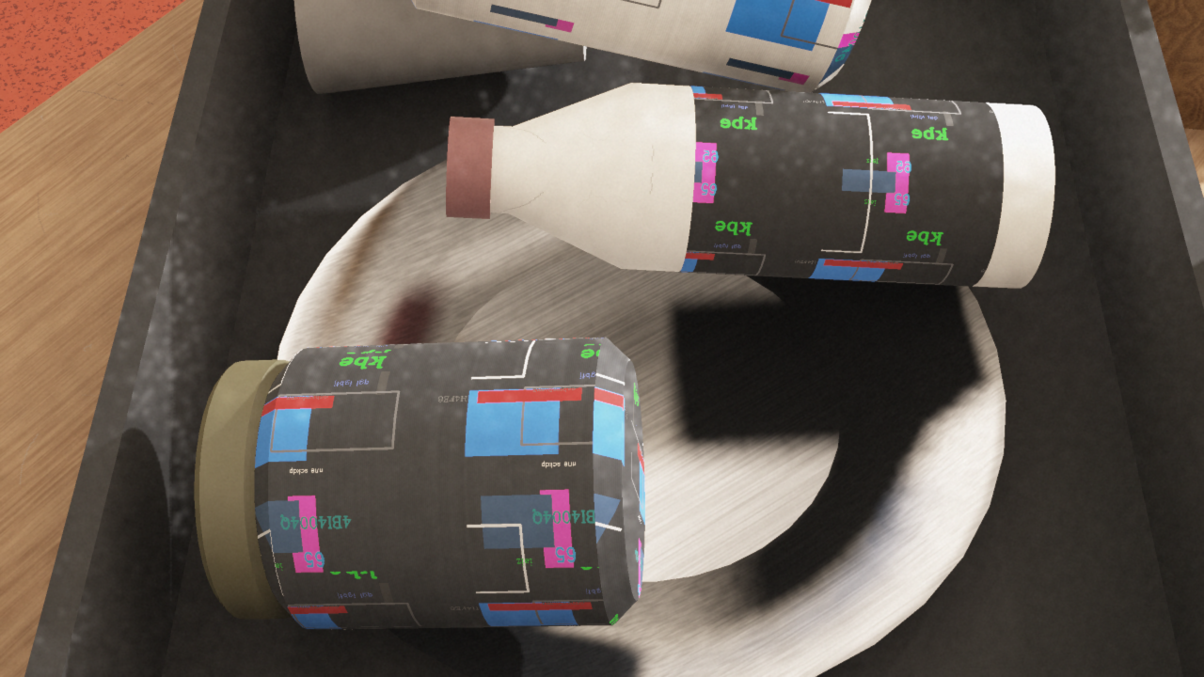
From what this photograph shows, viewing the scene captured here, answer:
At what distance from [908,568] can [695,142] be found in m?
0.134

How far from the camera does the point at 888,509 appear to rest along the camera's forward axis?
0.461m

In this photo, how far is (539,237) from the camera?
0.532 meters

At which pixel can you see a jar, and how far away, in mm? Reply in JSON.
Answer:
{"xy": [425, 485], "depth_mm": 375}

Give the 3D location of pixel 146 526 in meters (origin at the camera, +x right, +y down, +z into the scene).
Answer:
(-0.122, 0.050, 0.427)

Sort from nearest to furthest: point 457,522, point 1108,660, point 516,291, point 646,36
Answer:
point 457,522
point 1108,660
point 646,36
point 516,291

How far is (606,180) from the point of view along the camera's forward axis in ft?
1.499

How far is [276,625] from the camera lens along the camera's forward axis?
0.452 metres

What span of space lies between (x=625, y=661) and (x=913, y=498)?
0.323ft

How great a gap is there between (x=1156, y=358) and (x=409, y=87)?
280 mm

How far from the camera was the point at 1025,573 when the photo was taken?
46.1cm

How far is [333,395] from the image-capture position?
387mm

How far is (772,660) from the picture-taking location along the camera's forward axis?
1.396 feet

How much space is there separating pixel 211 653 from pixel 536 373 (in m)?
0.138

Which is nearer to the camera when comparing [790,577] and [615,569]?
[615,569]

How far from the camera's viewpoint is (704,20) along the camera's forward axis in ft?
1.533

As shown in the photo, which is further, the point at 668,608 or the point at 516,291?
the point at 516,291

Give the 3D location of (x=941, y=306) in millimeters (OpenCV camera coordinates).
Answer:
(106, -10, 501)
